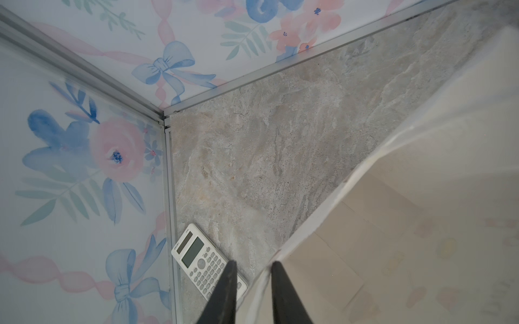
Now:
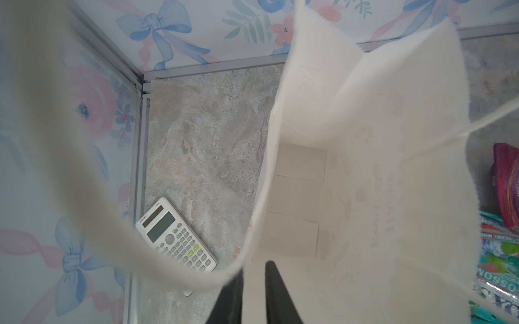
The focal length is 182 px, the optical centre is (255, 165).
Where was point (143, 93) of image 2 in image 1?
[165, 128]
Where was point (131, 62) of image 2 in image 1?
[152, 103]
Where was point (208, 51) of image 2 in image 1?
[214, 76]
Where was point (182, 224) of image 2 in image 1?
[210, 248]
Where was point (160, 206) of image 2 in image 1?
[190, 232]
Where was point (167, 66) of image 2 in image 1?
[181, 98]
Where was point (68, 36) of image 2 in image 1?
[98, 97]
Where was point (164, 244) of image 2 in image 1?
[197, 269]
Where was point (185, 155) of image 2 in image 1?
[206, 179]
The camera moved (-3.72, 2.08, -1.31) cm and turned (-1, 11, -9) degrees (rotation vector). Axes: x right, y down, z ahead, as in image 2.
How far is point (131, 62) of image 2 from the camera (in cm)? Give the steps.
Same point in image 1: (152, 103)
Lens distortion: small, but non-square pixels can throw off triangulation
Depth by eye ≈ 43.8 cm
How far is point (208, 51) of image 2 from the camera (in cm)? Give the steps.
Same point in image 1: (214, 76)
Lens distortion: small, but non-square pixels can throw off triangulation
Depth by eye ≈ 42.7 cm
